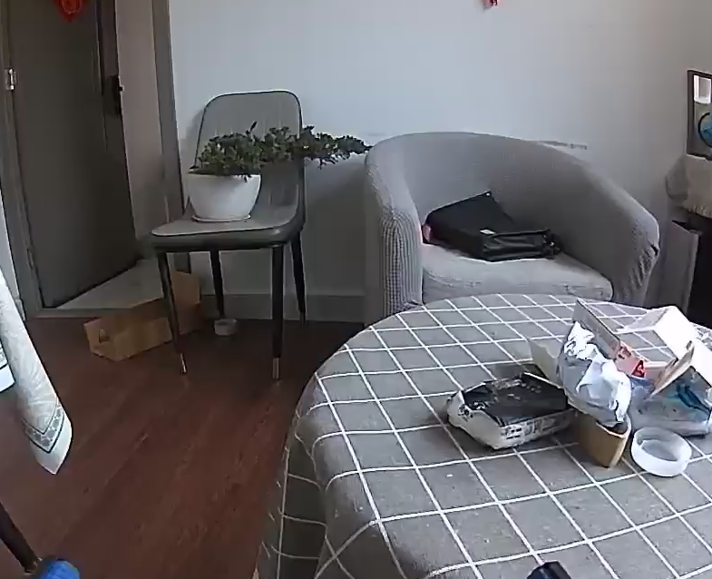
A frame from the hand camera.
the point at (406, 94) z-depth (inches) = 69.0
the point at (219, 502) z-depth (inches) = 40.6
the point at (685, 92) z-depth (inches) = 62.9
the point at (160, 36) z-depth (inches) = 70.2
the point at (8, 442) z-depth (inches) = 48.4
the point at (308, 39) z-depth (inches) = 68.5
